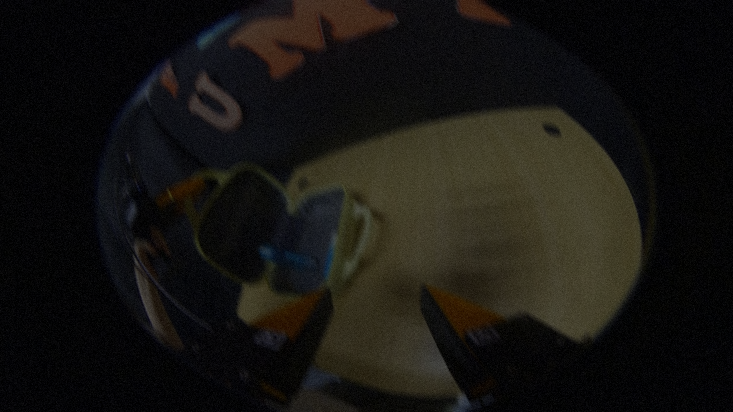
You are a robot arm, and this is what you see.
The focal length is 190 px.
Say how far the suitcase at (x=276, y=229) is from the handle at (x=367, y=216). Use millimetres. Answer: approx. 274 mm
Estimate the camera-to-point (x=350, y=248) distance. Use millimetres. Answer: approx. 366 mm
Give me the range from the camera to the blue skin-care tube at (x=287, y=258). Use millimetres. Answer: approx. 406 mm
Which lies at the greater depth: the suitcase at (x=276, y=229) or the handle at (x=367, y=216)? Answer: the suitcase
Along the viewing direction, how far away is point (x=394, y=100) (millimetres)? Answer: approx. 452 mm
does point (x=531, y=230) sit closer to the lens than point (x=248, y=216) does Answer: yes
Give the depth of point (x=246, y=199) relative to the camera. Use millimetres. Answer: approx. 411 mm
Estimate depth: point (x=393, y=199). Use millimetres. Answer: approx. 441 mm
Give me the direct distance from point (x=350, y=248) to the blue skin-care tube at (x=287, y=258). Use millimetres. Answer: approx. 169 mm
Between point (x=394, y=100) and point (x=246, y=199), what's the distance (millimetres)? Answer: approx. 500 mm
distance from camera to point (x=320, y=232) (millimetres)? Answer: approx. 487 mm
